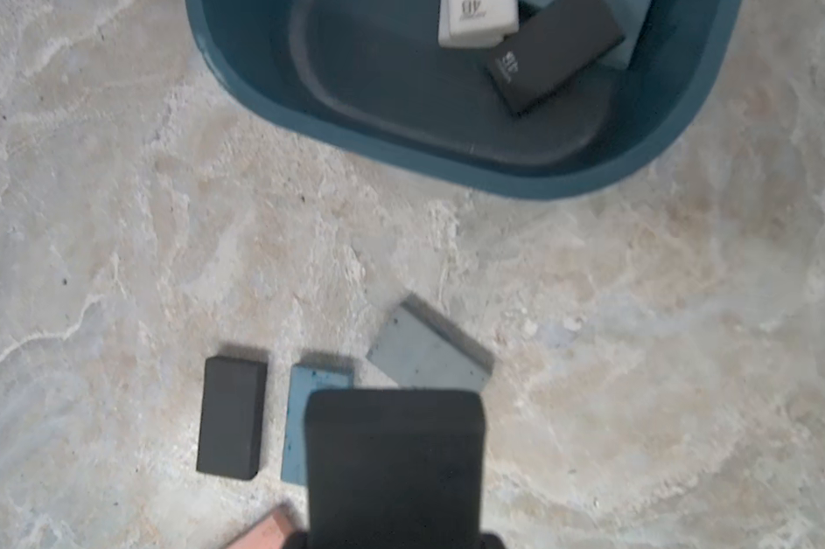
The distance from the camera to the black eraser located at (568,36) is 208 millimeters.
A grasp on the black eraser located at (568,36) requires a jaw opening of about 25 millimeters.
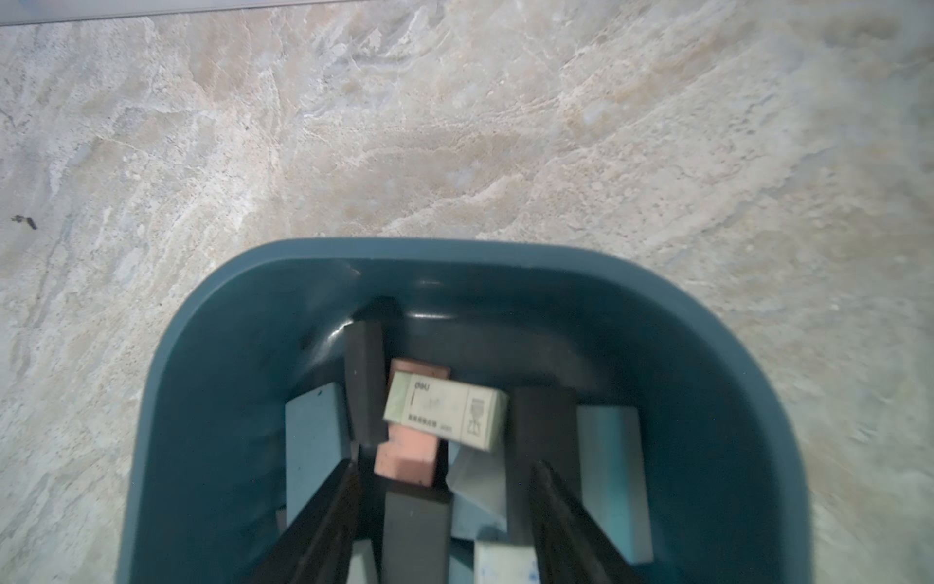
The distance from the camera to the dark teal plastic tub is 130 millimeters.
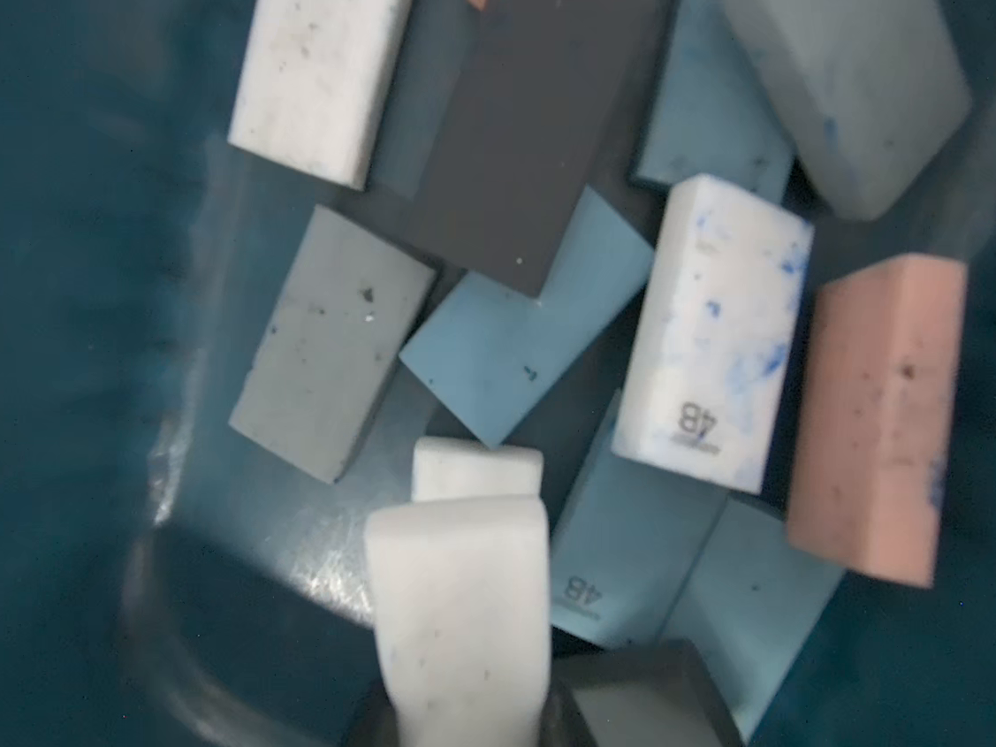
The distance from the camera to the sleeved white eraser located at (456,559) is 81 millimeters.
